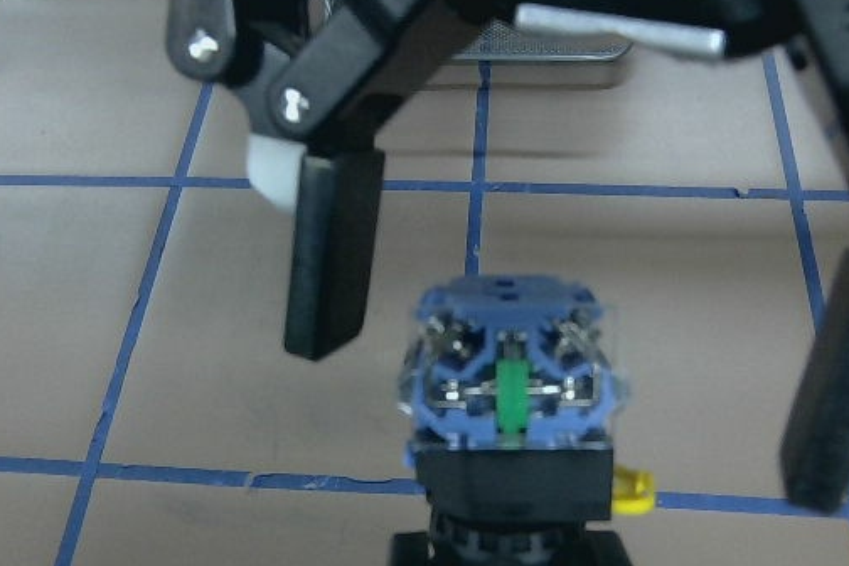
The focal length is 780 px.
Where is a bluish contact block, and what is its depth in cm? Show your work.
Location: (509, 381)
Opposite edges: (406, 361), (607, 361)
Size in pixels = 607 - 406 = 201 px
Physical size ≈ 3.3 cm
Depth = focal length * physical size / size in pixels = 780 * 3.3 / 201 = 12.8 cm
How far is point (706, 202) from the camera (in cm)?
58.3
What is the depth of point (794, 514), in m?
0.466
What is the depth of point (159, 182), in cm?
62.0
